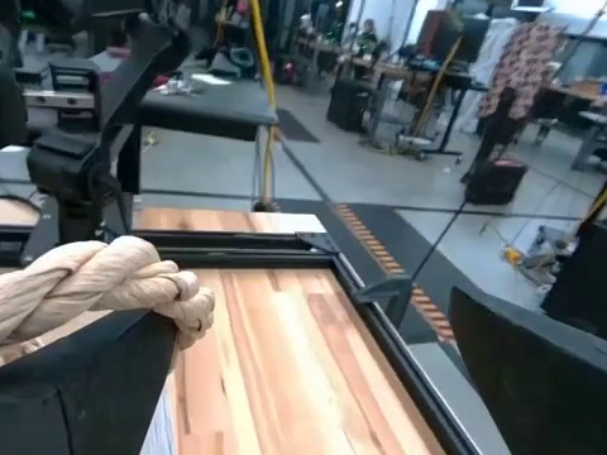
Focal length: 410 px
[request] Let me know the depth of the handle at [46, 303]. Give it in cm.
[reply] 7.6 cm
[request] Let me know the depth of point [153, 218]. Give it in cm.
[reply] 66.5 cm
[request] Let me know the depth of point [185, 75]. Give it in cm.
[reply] 107.3 cm
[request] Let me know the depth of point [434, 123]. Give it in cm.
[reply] 483.9 cm
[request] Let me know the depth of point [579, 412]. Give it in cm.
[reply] 6.8 cm
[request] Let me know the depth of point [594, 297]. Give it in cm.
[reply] 209.5 cm
